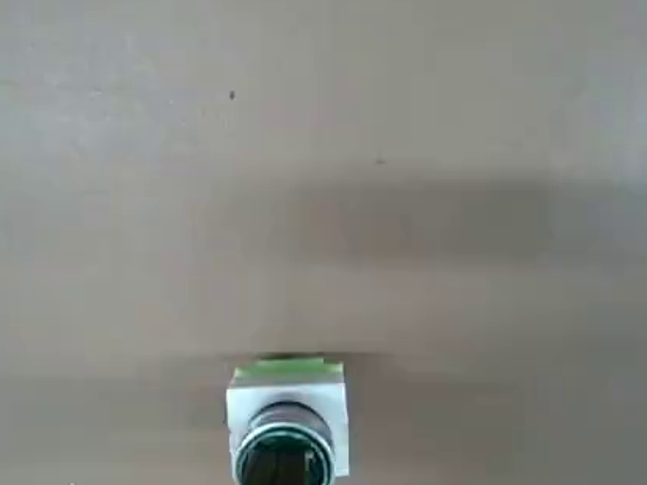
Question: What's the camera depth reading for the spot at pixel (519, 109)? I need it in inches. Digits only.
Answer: 8.6

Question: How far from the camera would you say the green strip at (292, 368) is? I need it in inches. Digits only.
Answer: 8.3

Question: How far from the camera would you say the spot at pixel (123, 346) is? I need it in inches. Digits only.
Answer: 8.9

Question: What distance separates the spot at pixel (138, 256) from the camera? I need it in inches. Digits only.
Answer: 8.7

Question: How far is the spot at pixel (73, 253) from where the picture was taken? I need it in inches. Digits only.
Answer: 8.7

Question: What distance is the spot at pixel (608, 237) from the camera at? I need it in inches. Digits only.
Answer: 8.9

